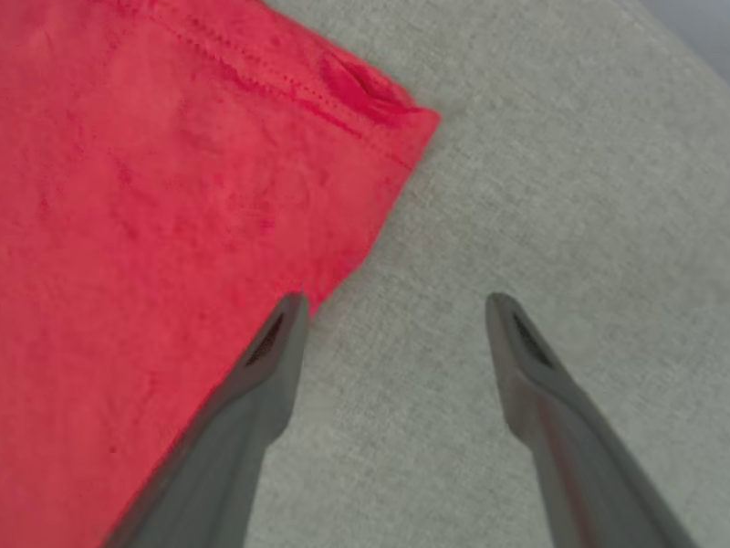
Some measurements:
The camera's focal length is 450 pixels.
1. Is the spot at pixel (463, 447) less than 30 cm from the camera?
yes
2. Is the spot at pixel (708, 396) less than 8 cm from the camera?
no
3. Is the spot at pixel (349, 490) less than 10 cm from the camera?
no
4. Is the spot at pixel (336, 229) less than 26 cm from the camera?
yes
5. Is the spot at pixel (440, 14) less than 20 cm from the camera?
yes
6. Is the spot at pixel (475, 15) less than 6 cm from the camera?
no
